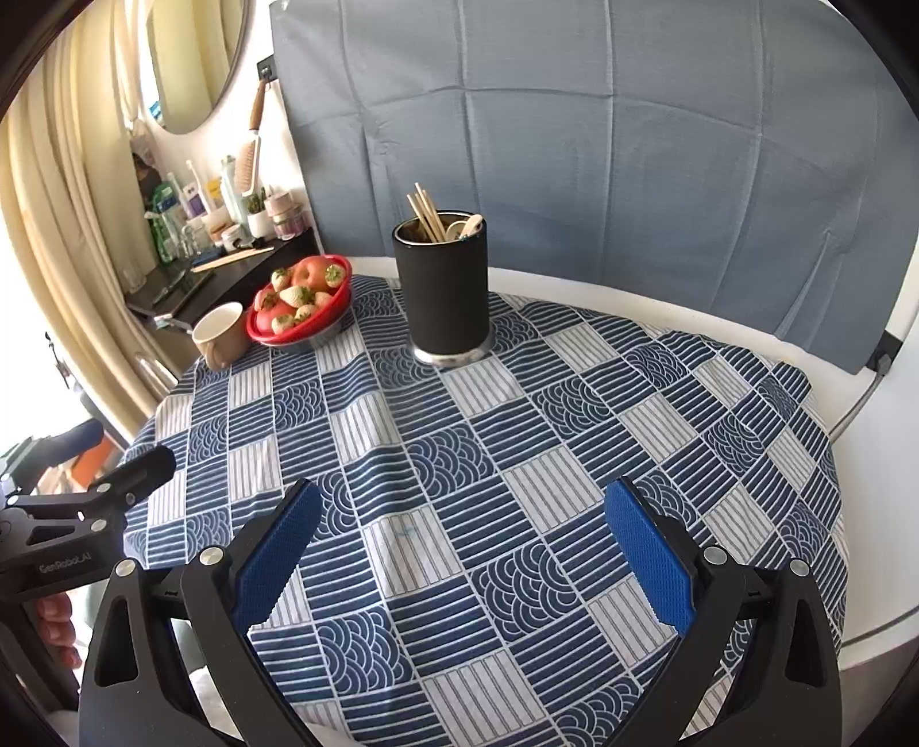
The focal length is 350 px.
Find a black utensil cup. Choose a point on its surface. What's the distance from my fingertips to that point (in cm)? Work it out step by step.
Where the fingertips would meet: at (461, 480), depth ≈ 12.9 cm
Black utensil cup: at (445, 278), depth ≈ 36.4 cm
Ahead = object depth - fingertip depth = 36.4 - 12.9 = 23.5 cm
Right of the fingertips ≈ -1.5 cm
Down from the fingertips ≈ -14.6 cm
Total distance = sqrt(ahead^2 + right^2 + down^2) = sqrt(23.5^2 + (-1.5)^2 + (-14.6)^2) = 27.7 cm
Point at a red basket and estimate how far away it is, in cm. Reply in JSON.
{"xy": [330, 312], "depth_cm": 43.8}
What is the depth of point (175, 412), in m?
0.421
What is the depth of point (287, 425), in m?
0.394
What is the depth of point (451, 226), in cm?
39.0
